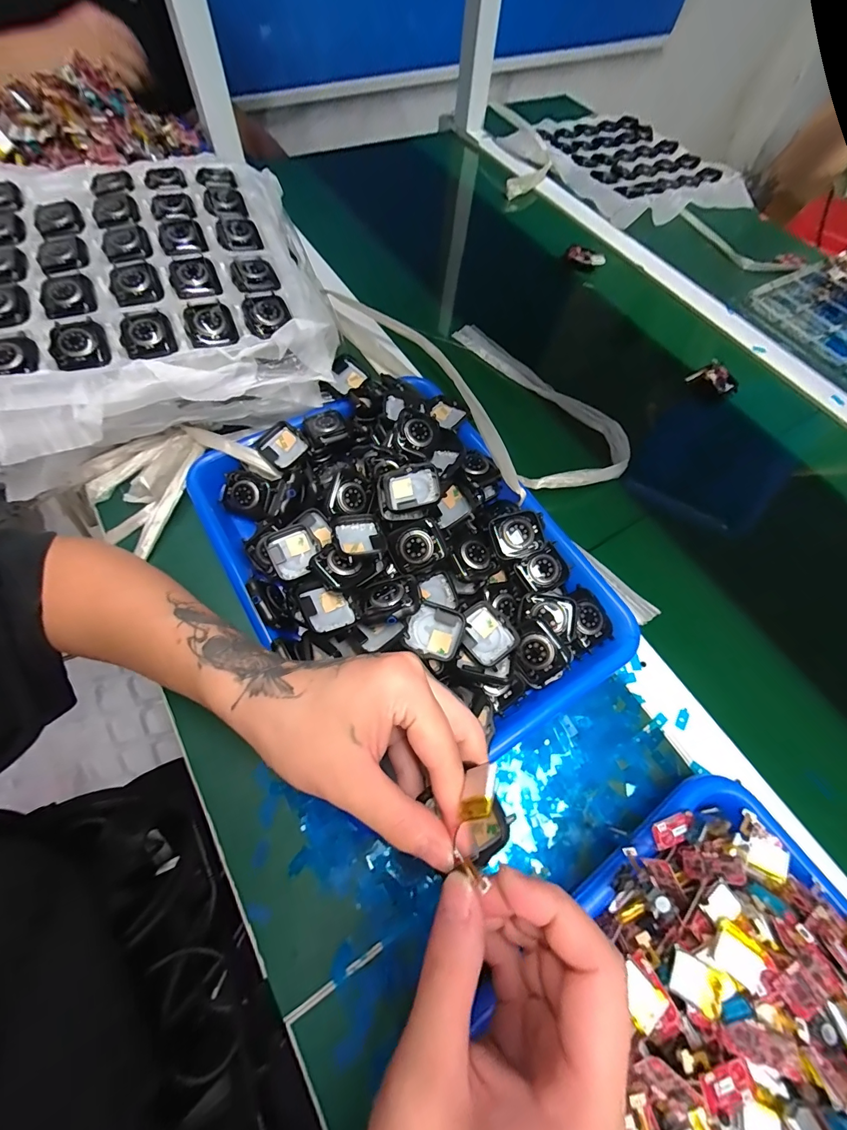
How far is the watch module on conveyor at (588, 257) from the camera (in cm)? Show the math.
Endpoints: (566, 252), (604, 265)
Physical span ≈ 5.6 cm
Apparent span = √((604 - 566)² + (265 - 252)²) = 40 px
Focal length ≈ 410 px
Distance from the camera = focal length × physical span / apparent span = 410 × 5.6 / 40 = 57.4 cm
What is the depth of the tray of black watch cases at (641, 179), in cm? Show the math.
Endpoints: (498, 138), (752, 207)
Physical span ≈ 47.1 cm
Apparent span = √((752 - 498)² + (207 - 138)²) = 263 px
Distance from the camera = focal length × physical span / apparent span = 410 × 47.1 / 263 = 73.4 cm
